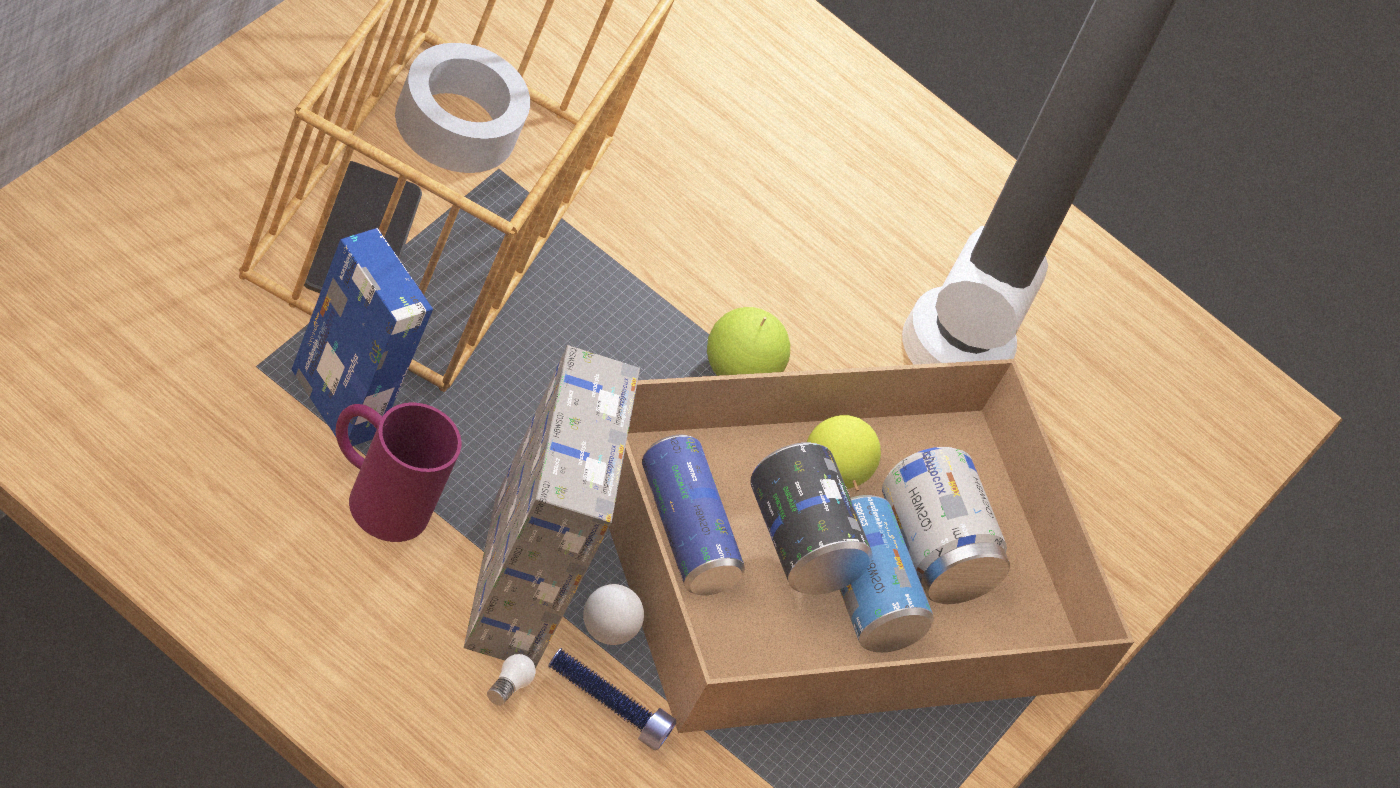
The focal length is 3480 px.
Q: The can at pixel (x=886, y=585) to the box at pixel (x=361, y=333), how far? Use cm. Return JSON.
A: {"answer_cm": 49}
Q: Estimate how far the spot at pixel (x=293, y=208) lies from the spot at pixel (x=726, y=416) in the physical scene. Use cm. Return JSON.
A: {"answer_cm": 42}
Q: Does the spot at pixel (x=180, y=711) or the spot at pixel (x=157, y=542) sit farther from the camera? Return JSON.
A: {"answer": "spot at pixel (x=180, y=711)"}
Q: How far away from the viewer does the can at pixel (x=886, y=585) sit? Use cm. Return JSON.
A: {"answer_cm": 290}
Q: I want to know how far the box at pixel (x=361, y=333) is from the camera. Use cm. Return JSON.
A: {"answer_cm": 281}
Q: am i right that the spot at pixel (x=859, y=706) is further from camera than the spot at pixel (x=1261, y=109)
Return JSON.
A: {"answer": false}
